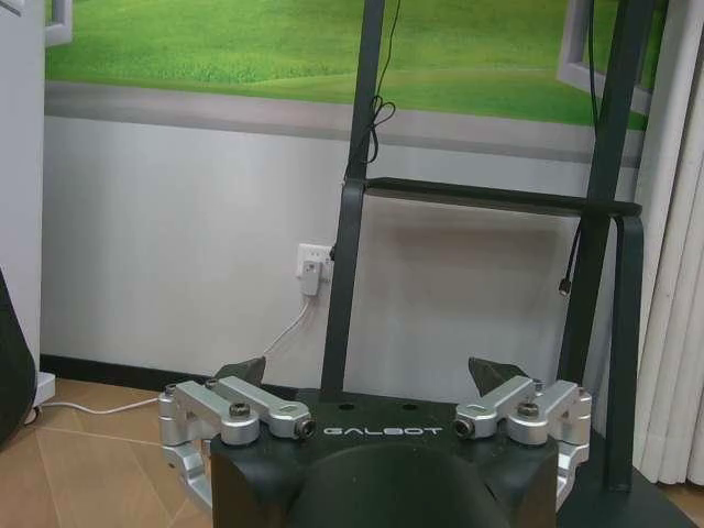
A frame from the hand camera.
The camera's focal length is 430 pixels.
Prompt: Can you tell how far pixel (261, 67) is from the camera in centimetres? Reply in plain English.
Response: 102.5 centimetres from the camera.

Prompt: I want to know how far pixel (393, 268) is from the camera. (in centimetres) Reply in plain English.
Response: The camera is 106.3 centimetres from pixel (393, 268).

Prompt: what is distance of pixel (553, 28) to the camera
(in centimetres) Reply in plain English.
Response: The depth is 96.8 centimetres.

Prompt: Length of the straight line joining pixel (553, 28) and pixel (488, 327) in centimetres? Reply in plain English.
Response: My estimate is 70.9 centimetres.

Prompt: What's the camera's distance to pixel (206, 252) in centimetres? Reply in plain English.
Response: Depth: 109.0 centimetres.

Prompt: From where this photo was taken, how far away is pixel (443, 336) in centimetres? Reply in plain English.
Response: 107.3 centimetres or so.

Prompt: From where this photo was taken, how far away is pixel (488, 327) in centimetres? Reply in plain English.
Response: Somewhere near 106.3 centimetres.

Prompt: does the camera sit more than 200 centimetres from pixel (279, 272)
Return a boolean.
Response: False

